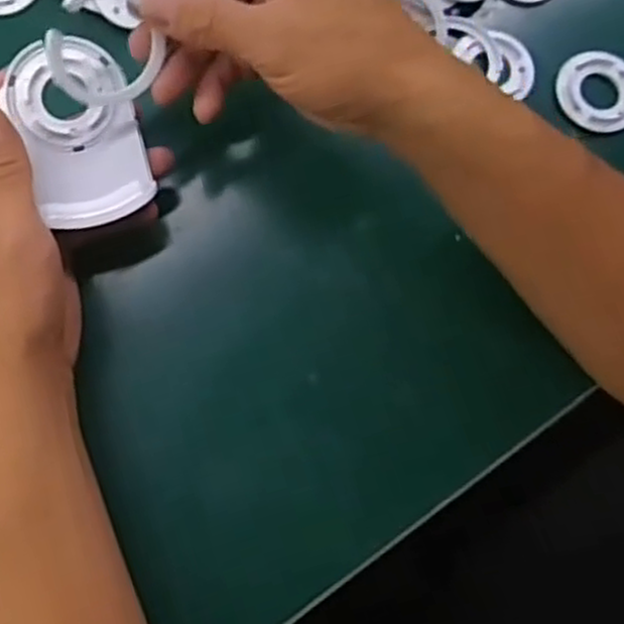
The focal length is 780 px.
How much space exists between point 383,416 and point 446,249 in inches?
3.37

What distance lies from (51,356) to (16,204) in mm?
66

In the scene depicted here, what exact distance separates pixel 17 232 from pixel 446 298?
20.3 centimetres

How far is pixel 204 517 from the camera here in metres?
0.383

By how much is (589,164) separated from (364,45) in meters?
0.102

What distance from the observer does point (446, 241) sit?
1.276 ft

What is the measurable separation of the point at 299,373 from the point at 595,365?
5.19 inches

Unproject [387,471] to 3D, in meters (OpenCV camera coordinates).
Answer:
(0.033, 0.071, 0.386)

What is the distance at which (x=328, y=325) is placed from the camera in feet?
1.277

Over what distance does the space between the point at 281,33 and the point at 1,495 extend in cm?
21.2

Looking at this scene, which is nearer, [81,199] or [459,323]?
[81,199]

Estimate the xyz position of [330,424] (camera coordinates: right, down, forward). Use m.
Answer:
(0.007, 0.051, 0.387)

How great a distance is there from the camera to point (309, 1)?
0.287 m

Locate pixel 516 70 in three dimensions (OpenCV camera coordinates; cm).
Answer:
(10.8, -13.1, 41.5)

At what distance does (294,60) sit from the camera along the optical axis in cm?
29.4

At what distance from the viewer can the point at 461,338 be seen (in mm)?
389

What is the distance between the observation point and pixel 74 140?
0.334 m

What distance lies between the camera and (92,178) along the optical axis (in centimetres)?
33.8

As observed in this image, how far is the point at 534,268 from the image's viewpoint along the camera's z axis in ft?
1.116

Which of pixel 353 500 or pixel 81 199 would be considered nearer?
pixel 81 199
